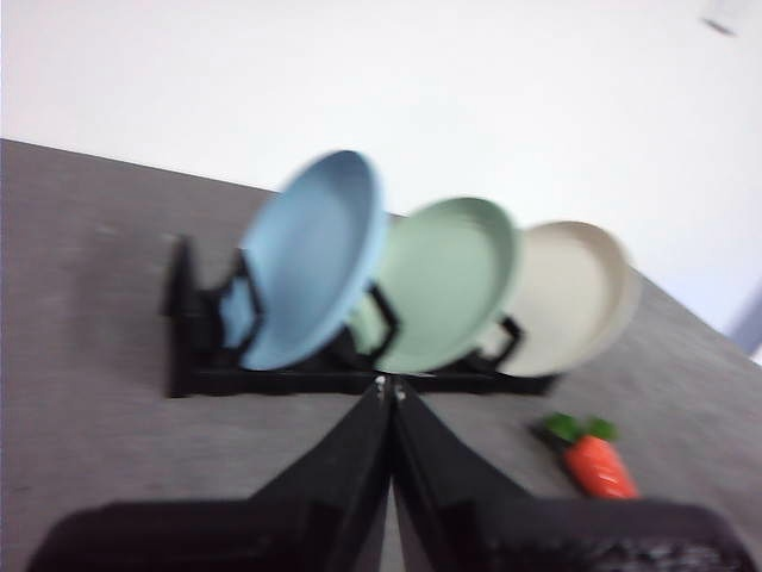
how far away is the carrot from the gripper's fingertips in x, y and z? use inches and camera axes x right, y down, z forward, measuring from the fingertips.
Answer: (7.3, 5.2, 14.2)
